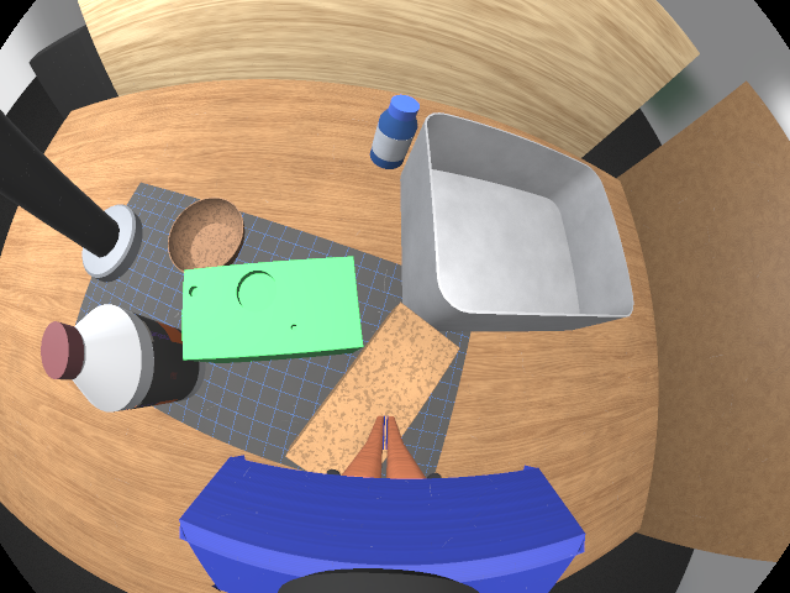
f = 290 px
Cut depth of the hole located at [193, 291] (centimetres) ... 0.6 cm
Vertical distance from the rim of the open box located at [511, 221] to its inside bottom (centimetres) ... 9.0 cm
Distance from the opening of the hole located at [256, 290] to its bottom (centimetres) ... 0.7 cm
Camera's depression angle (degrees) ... 70 degrees
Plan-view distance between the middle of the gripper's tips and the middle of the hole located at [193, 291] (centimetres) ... 15.2 cm
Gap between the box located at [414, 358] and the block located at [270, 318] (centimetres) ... 0.5 cm
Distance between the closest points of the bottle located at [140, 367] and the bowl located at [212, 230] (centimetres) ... 4.8 cm
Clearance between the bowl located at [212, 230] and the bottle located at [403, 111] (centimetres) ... 16.5 cm
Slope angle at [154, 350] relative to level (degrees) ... 90 degrees
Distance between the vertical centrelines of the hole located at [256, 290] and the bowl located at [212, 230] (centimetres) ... 9.6 cm
